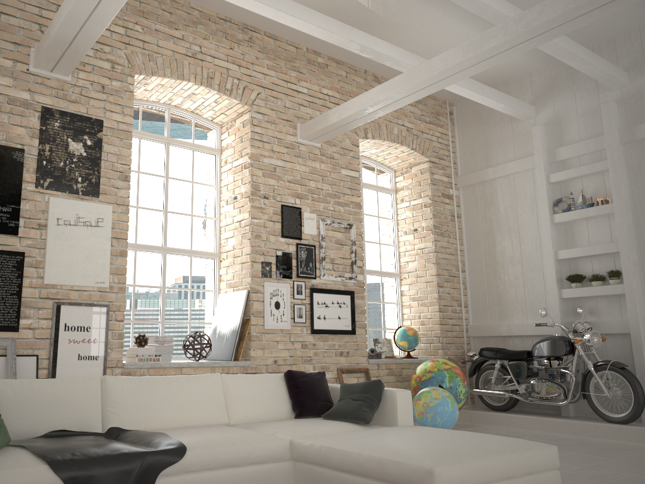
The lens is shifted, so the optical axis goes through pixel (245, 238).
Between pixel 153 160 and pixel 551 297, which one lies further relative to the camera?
pixel 551 297

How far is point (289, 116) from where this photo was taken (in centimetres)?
684

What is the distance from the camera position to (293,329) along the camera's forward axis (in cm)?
636

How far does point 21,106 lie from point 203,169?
7.83 ft

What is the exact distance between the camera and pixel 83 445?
2.99m

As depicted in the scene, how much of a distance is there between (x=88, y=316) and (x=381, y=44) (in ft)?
13.6

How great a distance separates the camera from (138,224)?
626 cm

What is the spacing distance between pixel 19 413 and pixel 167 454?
1.00 m

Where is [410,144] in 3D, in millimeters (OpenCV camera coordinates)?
(2376, -1357, 8072)

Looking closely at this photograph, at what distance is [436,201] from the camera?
8.24 m

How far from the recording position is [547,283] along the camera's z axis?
7.34 m

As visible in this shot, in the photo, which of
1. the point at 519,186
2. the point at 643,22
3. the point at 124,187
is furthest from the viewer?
the point at 519,186

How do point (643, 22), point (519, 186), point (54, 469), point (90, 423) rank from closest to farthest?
point (54, 469)
point (90, 423)
point (643, 22)
point (519, 186)

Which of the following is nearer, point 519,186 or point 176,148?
point 176,148

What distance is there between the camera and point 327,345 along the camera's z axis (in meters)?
6.60

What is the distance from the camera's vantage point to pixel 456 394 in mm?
6464

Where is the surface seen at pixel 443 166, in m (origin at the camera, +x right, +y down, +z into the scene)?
(2.98, -1.10, 8.45)

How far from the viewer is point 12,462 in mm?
2687

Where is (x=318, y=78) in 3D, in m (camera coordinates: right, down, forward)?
(0.95, -2.07, 7.24)

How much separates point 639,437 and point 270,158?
489cm

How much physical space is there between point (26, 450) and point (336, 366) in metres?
4.37

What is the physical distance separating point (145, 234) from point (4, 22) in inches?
98.2
